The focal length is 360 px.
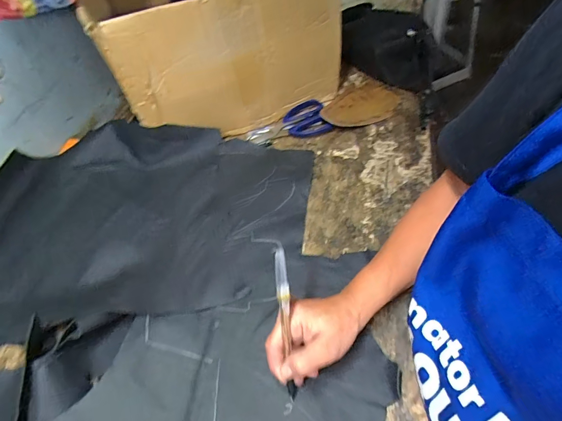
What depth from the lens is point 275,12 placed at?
48.4 centimetres

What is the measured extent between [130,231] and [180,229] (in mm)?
73

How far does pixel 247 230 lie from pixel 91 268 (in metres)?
0.212

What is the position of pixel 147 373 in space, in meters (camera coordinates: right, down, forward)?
(-0.145, 0.177, 0.388)

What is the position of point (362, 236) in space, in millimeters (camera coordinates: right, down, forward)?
(108, 35, 473)

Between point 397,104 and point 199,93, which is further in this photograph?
point 397,104

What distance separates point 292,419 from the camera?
1.160 feet

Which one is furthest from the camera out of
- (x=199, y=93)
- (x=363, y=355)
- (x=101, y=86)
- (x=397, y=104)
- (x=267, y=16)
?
(x=101, y=86)

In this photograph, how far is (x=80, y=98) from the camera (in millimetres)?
669

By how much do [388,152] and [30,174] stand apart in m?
0.564

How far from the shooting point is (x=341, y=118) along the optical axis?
60.9 centimetres

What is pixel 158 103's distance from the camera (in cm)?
51.7

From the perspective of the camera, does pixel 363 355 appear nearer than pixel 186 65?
Yes

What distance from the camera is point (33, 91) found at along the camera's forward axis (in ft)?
1.912

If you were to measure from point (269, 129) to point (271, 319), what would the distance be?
13.42 inches

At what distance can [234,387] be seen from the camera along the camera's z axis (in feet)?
1.239

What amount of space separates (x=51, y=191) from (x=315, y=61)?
0.466 m

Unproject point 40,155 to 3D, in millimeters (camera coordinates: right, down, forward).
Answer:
(-401, -91, 595)

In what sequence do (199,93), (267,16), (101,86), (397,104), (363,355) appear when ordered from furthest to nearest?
(101,86)
(397,104)
(199,93)
(267,16)
(363,355)

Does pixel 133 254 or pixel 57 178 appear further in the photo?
pixel 57 178

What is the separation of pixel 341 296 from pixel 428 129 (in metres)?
0.353

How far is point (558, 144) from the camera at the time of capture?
0.218m

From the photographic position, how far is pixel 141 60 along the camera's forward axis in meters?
0.471
